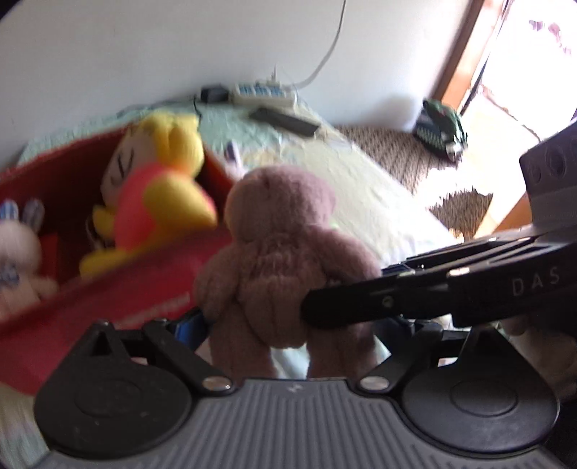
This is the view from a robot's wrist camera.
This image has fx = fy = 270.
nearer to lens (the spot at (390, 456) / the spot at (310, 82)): the spot at (390, 456)
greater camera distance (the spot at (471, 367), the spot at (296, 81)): the spot at (296, 81)
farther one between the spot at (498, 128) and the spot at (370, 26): the spot at (498, 128)
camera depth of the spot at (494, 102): 152.2 cm
